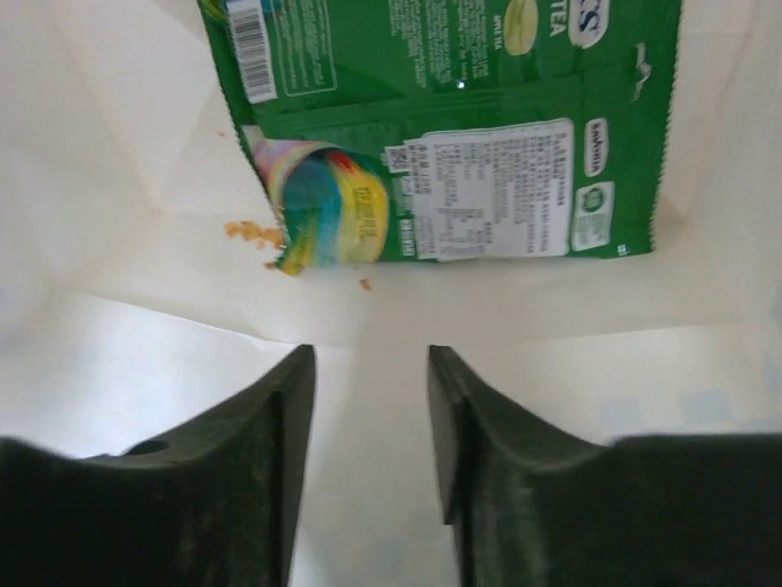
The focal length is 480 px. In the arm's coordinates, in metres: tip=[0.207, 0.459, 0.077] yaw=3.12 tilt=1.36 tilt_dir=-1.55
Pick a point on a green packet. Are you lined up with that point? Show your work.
Green packet: at (517, 168)
Spot straight below the gripper: (404, 403)
Gap right in the picture ≈ 0.055 m
Gap up in the picture ≈ 0.079 m
Picture right, in the arm's axes = (cos(yaw), sin(yaw)) = (cos(3.12), sin(3.12)) = (-1.000, 0.022)
Picture up, in the arm's axes = (-sin(yaw), cos(yaw)) = (-0.022, -1.000)
Move = gap right × picture right + gap up × picture up = 0.055 × (-1.000, 0.022) + 0.079 × (-0.022, -1.000) = (-0.057, -0.078) m
New position = tip + move = (0.207, 0.459) + (-0.057, -0.078) = (0.150, 0.381) m
Length of the move = √((-0.057)² + (-0.078)²) = 0.097 m
Lined up (within 0.02 m)? 0.097 ≥ 0.02, so no
